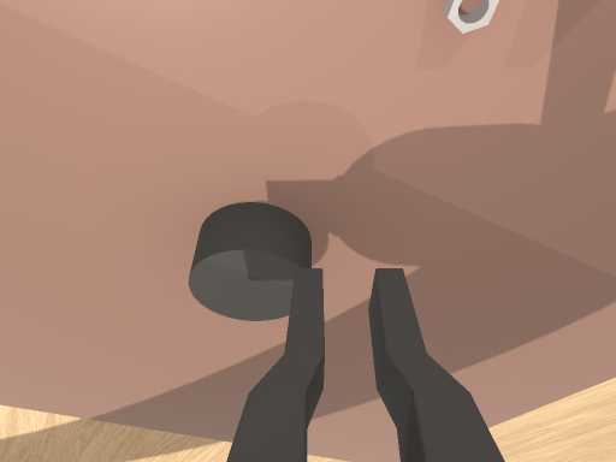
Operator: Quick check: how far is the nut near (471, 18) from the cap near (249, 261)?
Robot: approximately 87 millimetres
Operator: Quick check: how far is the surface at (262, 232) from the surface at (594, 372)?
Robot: approximately 217 millimetres
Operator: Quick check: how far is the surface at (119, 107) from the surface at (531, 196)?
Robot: approximately 129 millimetres
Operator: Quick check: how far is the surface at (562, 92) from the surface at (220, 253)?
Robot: approximately 105 millimetres
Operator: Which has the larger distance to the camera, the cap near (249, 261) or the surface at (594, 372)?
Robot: the surface at (594, 372)
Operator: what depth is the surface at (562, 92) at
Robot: approximately 114 millimetres
